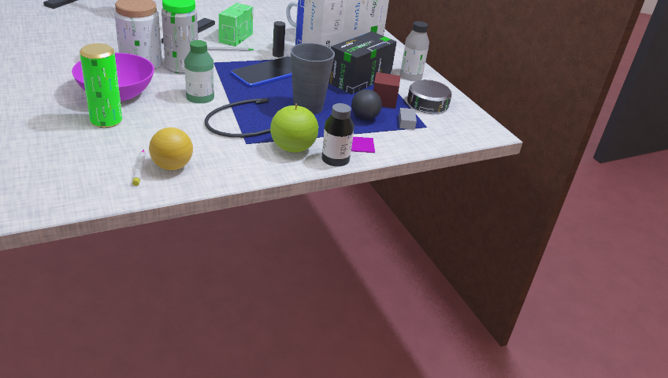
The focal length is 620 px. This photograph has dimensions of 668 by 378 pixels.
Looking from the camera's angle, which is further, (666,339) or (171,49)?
(666,339)

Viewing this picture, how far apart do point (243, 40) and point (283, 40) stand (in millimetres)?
119

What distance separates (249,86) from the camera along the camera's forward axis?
121.8cm

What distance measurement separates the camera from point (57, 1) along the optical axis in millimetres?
1449

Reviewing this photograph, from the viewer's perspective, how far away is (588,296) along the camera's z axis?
175.8cm

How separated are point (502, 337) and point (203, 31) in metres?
1.047

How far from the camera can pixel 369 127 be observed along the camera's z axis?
1.137m

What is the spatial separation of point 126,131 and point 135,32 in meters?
0.237

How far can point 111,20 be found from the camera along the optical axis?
55.93 inches

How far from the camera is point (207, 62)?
111.4cm

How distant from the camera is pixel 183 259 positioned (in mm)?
1719

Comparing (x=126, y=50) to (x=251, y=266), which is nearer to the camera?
(x=126, y=50)

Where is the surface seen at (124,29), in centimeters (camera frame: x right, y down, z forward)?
(-39.9, -30.4, 117.4)

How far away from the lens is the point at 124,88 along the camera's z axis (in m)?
1.079

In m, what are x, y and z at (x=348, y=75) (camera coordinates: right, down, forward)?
(0.029, -0.226, 1.222)

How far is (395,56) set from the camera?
1416mm

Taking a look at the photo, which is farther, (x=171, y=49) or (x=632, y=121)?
(x=632, y=121)

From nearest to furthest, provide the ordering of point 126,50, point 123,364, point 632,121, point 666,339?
point 126,50 → point 123,364 → point 666,339 → point 632,121

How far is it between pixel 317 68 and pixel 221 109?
0.636ft

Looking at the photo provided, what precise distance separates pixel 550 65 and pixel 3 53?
110.5 cm

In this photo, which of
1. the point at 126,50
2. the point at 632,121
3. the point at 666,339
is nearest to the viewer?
the point at 126,50

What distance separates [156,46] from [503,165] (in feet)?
2.669

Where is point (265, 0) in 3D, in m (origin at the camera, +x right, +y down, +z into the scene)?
(-0.180, -0.499, 1.628)
